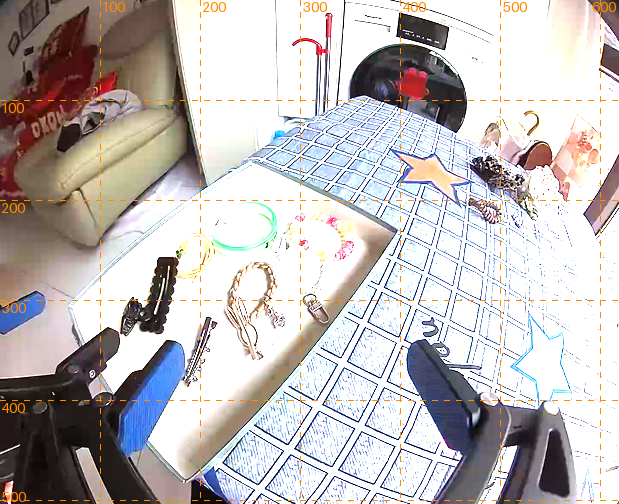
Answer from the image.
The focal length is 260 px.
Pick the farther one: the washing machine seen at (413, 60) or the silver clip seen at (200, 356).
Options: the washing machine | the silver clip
the washing machine
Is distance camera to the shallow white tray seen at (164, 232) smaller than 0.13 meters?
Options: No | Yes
No
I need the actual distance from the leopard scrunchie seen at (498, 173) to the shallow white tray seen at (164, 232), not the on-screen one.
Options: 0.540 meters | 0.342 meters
0.540 meters
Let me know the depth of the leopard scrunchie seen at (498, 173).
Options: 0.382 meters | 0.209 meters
0.382 meters
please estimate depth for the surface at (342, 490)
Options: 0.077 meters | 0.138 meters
0.138 meters
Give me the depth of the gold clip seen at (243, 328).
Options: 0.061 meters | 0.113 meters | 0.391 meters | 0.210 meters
0.210 meters
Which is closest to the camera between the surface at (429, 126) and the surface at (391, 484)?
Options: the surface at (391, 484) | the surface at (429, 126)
the surface at (391, 484)
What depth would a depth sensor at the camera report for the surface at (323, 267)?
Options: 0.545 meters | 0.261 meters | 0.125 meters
0.261 meters
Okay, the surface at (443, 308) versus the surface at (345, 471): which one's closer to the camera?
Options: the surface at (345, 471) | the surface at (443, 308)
the surface at (345, 471)
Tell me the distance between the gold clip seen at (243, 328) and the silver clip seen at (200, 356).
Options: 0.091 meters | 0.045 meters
0.045 meters
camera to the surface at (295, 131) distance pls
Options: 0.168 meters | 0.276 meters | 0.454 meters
0.454 meters
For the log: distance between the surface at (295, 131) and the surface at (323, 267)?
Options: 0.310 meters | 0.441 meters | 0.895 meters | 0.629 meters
0.310 meters
